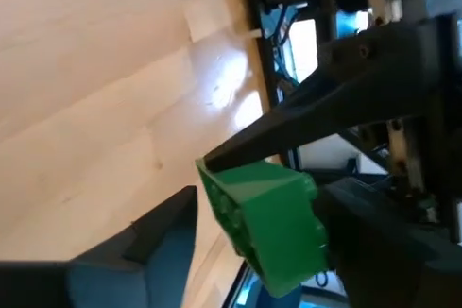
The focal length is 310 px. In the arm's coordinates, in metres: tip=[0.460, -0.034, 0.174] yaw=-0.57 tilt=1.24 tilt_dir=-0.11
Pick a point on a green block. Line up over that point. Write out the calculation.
Green block: at (265, 218)
Going straight down, the gripper lands at: (211, 197)
Gap right in the picture ~ -0.021 m, after correcting for the viewing angle (in raw pixels, the point is right of the landing spot)
Gap up in the picture ~ -0.004 m
Picture right, in the arm's axes = (cos(yaw), sin(yaw)) = (cos(-0.57), sin(-0.57)) = (0.842, -0.540)
Picture up, in the arm's axes = (-sin(yaw), cos(yaw)) = (0.540, 0.842)
Move = gap right * picture right + gap up * picture up = -0.021 * (0.842, -0.540) + (-0.004) * (0.540, 0.842) = (-0.020, 0.008) m
New position = tip + move = (0.460, -0.034) + (-0.020, 0.008) = (0.440, -0.026) m
Length of the move = sqrt((-0.020)**2 + 0.008**2) = 0.022 m
Lined up to begin with (within 0.02 m)? 0.022 >= 0.02, so no
